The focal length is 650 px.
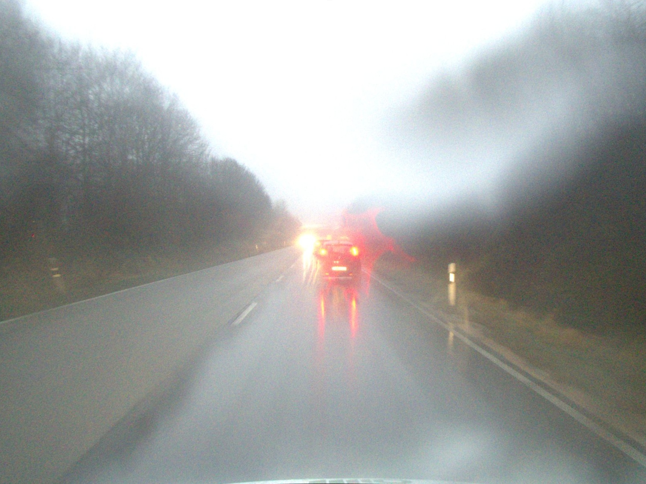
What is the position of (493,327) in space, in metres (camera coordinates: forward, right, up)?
(11.35, 2.96, -1.43)

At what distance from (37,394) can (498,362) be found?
5537 mm

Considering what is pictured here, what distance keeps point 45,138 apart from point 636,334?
20462mm

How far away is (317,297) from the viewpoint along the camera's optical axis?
75.1 feet

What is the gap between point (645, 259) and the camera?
1514cm

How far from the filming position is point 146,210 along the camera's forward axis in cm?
3754

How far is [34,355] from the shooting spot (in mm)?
8361

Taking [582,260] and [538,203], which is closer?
[582,260]

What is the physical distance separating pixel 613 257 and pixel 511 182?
1629 centimetres

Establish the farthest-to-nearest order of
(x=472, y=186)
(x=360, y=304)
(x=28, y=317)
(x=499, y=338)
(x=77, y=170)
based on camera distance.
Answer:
1. (x=472, y=186)
2. (x=77, y=170)
3. (x=360, y=304)
4. (x=28, y=317)
5. (x=499, y=338)

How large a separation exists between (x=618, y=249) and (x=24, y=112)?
18980 millimetres

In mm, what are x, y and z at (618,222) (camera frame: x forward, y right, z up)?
(15335, 6971, 441)

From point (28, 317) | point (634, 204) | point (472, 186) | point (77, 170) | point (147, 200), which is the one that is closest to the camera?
point (28, 317)

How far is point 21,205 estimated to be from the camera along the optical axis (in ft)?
71.2

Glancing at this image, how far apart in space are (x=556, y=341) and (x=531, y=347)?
837 millimetres

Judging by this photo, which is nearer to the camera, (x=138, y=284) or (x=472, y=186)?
(x=138, y=284)

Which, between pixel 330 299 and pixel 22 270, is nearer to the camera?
pixel 22 270

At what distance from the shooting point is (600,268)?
59.5 feet

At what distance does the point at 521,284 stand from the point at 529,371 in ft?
59.2

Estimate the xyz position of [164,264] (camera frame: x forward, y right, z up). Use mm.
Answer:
(34758, -8413, -1135)

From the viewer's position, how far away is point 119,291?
17.6 meters

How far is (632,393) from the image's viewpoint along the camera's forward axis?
6576 mm

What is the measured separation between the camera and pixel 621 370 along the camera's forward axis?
7.66 meters
